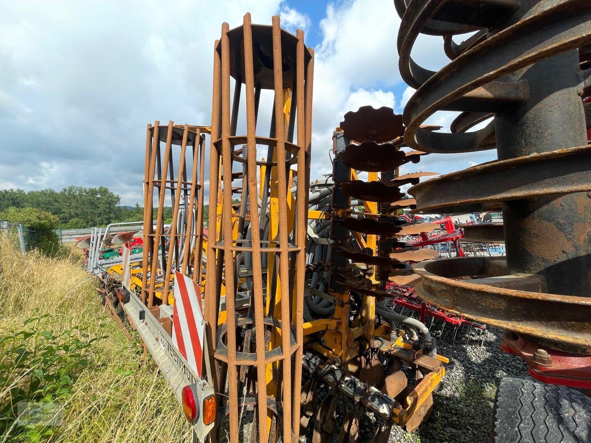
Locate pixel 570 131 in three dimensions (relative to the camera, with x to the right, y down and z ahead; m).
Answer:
(0.79, -0.26, 0.77)

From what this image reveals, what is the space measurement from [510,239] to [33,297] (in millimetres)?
7246

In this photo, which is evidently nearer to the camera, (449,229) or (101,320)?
(101,320)

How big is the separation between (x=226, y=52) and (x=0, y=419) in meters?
3.30

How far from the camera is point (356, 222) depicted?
2.56 m

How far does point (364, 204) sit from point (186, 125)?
9.45 ft

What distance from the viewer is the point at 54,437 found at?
218cm

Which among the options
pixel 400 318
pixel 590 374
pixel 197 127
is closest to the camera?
pixel 590 374

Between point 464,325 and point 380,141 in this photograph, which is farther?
point 464,325

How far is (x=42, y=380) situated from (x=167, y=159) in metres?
2.91

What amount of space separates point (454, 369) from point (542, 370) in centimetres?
472

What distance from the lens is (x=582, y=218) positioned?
2.48ft

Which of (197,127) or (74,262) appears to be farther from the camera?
(74,262)

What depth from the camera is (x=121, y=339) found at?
3738 millimetres

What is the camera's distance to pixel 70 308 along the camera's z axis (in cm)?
515

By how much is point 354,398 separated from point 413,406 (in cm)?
56

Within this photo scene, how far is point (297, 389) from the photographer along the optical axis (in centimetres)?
184

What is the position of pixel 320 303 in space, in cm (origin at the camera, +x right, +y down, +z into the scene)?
(37, 120, 389)

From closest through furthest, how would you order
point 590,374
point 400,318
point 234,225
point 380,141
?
point 590,374 → point 380,141 → point 400,318 → point 234,225

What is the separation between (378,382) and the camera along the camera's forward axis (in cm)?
342

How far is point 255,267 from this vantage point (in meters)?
1.62

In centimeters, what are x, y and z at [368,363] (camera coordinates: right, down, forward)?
(93, 182, 344)

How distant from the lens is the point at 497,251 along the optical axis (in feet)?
33.9
